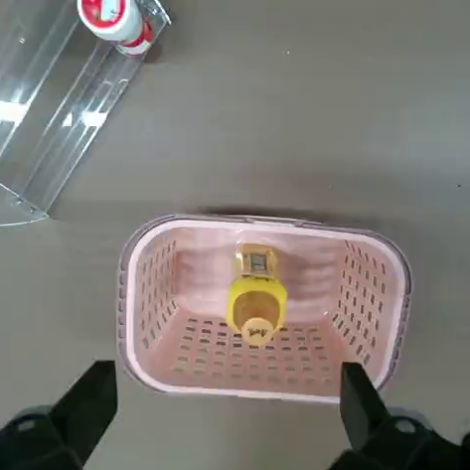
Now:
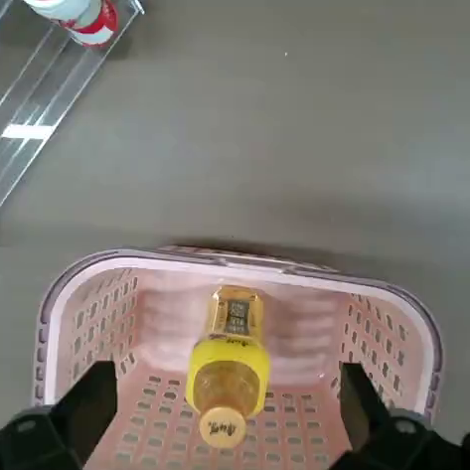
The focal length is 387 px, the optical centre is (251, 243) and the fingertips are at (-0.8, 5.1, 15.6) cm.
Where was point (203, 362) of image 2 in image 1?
[239, 292]
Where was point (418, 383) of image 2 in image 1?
[394, 302]
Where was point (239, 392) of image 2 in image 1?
[267, 310]
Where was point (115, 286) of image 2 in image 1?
[163, 246]
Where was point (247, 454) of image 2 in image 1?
[270, 368]
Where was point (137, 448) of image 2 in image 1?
[188, 364]
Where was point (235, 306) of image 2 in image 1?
[256, 257]
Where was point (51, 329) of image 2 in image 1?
[129, 274]
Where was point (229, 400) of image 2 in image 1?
[261, 314]
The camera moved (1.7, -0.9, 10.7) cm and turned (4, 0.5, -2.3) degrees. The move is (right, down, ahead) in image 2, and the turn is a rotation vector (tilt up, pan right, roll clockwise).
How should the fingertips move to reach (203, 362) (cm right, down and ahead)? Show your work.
In image 1: (239, 292)
Lens distortion: small
Corrected for the turn = (239, 292) rotated by (-4, -0.5, 2.3) degrees = (233, 319)
Parallax in y = 319 − 362 = -43 px
Pixels from centre = 319 − 243 = 76 px
Depth = (focal length × move down − pixels from centre × move ahead) ÷ parallax = (387 × (-0.9) − 76 × 10.7) ÷ (-43) = (-348.3 − 813.2) ÷ (-43) = -1161.5 ÷ (-43) = 27.0 cm
Right of the camera = (x − centre x) × depth ÷ focal length = (203 − 251) × 27.0 ÷ 387 = -3.3 cm
Down from the camera = (y − centre y) × depth ÷ focal length = (362 − 243) × 27.0 ÷ 387 = 8.3 cm
Offset = (right, down, depth) − fingertips = (-3.3, 8.3, 27.0) − (-0.8, 5.1, 15.6) = (-2.5, 3.2, 11.4) cm
Between the fingers? no
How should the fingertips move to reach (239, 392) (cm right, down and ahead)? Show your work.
In image 1: (267, 310)
Lens distortion: small
Corrected for the turn = (267, 310) rotated by (-4, -0.5, 2.3) degrees = (261, 339)
Parallax in y = 339 − 392 = -53 px
Pixels from centre = 339 − 243 = 96 px
Depth = (focal length × move down − pixels from centre × move ahead) ÷ parallax = (387 × (-0.9) − 96 × 10.7) ÷ (-53) = (-348.3 − 1027.2) ÷ (-53) = -1375.5 ÷ (-53) = 26.0 cm
Right of the camera = (x − centre x) × depth ÷ focal length = (239 − 251) × 26.0 ÷ 387 = -0.8 cm
Down from the camera = (y − centre y) × depth ÷ focal length = (392 − 243) × 26.0 ÷ 387 = 10.0 cm
Offset = (right, down, depth) − fingertips = (-0.8, 10.0, 26.0) − (-0.8, 5.1, 15.6) = (0.0, 4.9, 10.4) cm
Between the fingers? no
